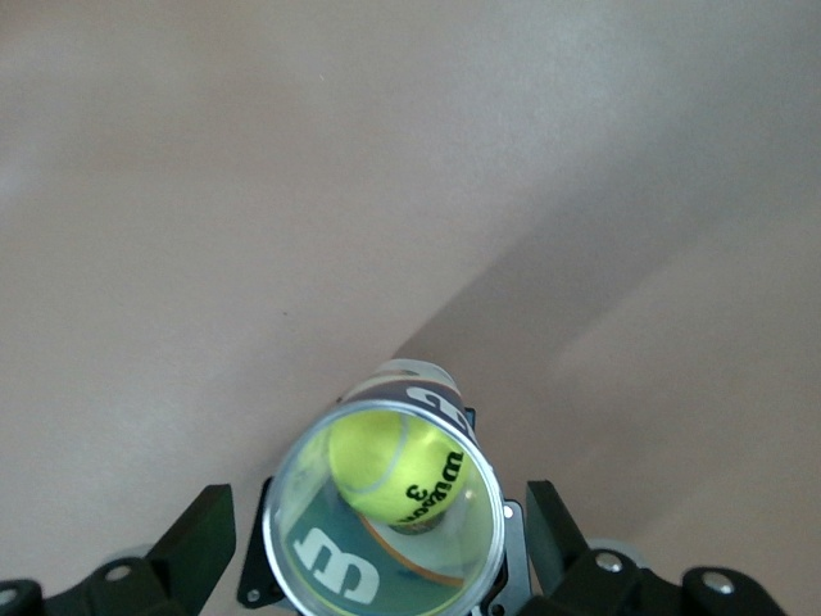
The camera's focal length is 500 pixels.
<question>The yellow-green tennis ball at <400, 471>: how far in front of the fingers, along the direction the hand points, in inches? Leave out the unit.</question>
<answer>0.7</answer>
